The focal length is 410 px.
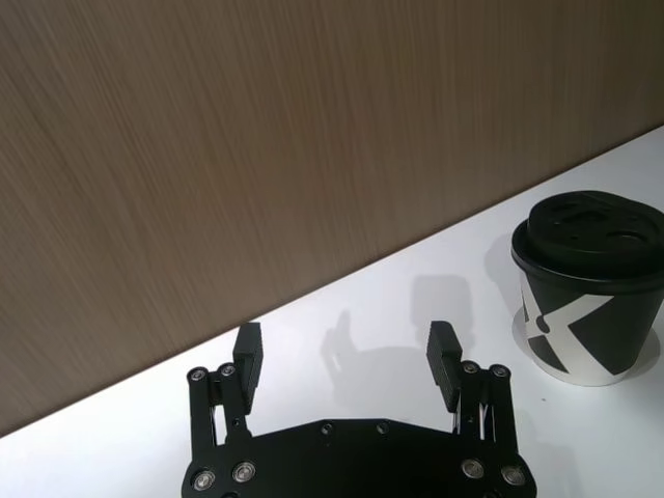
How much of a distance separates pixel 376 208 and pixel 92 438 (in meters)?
0.328

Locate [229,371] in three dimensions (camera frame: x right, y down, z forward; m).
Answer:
(-0.040, 0.047, 0.159)

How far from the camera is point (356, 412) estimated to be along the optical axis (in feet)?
0.951

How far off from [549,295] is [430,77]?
260mm

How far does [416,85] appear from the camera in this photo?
1.319 ft

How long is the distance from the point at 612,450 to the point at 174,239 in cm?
34.6

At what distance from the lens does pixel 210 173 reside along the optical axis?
34.7 cm

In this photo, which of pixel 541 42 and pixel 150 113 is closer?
pixel 150 113

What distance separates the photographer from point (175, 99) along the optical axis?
314mm

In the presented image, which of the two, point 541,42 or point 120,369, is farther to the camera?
point 541,42

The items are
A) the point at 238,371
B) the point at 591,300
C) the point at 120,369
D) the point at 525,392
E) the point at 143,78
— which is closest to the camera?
the point at 238,371

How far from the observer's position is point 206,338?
0.406 metres

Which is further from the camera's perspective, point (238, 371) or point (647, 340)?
point (647, 340)

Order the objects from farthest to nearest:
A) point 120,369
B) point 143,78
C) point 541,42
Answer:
point 541,42 → point 120,369 → point 143,78

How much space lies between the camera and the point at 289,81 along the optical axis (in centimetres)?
34.7

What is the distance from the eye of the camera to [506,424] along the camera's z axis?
13.6cm

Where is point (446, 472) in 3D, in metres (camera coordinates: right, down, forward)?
(0.031, 0.060, 0.109)

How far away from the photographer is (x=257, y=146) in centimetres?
35.7

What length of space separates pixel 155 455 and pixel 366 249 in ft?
0.907

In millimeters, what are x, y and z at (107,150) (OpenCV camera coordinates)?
(-170, -76, 307)

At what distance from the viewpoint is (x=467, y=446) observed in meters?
0.116

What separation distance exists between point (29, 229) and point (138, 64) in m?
0.148

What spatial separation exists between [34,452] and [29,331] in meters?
0.095
